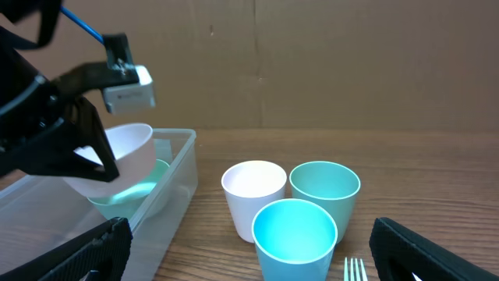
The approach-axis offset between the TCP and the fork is 4.8 inches.
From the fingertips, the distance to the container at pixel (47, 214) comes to 14.1 inches.
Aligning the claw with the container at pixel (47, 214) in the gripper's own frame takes 10.4 inches left and 6.1 inches down.
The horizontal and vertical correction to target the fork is 5.0 inches right and 6.8 inches down.
